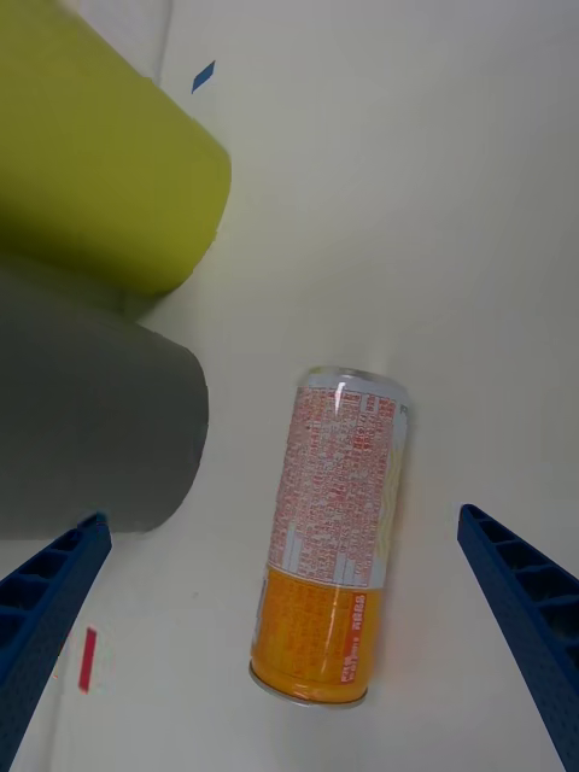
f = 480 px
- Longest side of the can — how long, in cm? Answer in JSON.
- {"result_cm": 13.0}
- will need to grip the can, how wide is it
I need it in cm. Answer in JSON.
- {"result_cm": 5.0}
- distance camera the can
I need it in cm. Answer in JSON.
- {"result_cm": 18.8}
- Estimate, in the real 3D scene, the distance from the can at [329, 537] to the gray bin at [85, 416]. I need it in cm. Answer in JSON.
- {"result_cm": 16.8}
